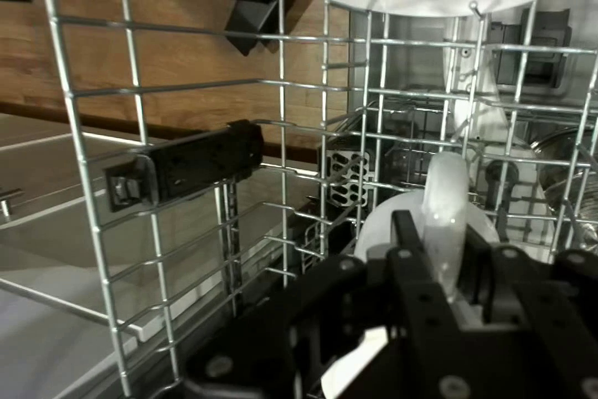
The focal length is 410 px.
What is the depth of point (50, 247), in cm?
55.4
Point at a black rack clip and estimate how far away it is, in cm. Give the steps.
Position in the image: (175, 168)
Endpoints: (177, 139), (192, 193)
Apparent span = √((192 − 177)² + (193 − 139)²) = 56 px
Physical span ≈ 4.6 cm
Distance from the camera = focal length × physical span ÷ apparent span = 410 × 4.6 ÷ 56 = 33.7 cm
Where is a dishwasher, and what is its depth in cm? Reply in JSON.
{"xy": [483, 86], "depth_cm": 35.4}
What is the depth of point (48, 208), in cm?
66.8
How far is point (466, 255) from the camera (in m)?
0.151
